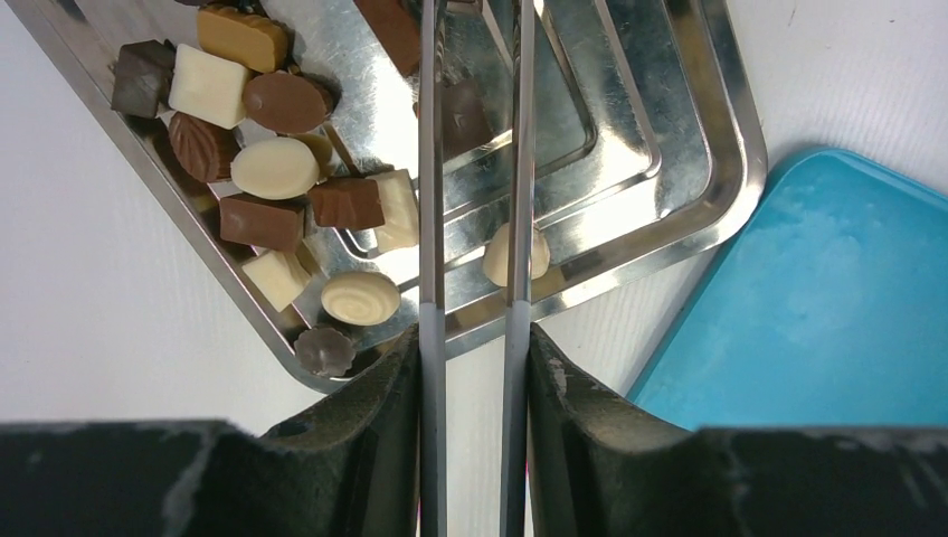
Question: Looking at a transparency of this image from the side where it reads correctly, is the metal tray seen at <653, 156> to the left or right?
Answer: Right

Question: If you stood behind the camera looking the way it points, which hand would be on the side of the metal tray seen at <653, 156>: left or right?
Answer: Right

